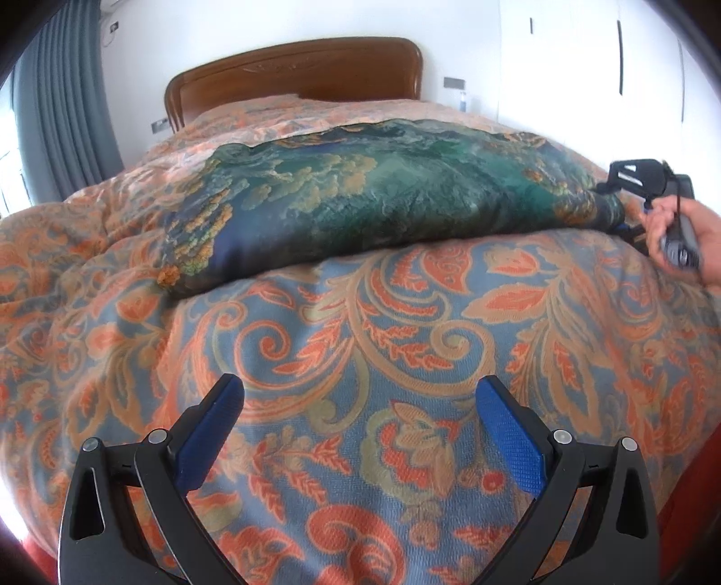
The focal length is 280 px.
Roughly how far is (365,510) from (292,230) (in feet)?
0.561

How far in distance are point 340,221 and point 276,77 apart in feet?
5.934

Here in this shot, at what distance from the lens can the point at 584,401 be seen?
0.314 feet

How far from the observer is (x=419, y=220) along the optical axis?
19.6cm

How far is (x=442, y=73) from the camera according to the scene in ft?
5.044

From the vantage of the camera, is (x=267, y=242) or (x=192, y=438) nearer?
(x=192, y=438)

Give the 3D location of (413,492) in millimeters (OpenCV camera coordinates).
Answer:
(22, 76, 86)

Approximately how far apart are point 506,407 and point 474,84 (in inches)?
99.27

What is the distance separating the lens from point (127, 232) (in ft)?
0.978

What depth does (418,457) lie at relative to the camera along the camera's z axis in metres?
0.095

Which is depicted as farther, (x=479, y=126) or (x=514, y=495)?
(x=479, y=126)

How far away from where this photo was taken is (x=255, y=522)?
0.267ft

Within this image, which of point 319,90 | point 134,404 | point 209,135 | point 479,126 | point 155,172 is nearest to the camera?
point 134,404

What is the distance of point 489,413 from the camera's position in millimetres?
88

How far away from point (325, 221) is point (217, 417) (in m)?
0.146

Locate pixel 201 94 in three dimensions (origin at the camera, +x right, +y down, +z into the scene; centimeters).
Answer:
(-102.3, -132.6, 122.9)

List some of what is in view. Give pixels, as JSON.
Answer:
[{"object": "bed", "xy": [361, 342]}, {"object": "green printed garment", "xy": [383, 198]}]

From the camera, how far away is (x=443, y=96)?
167.1 centimetres
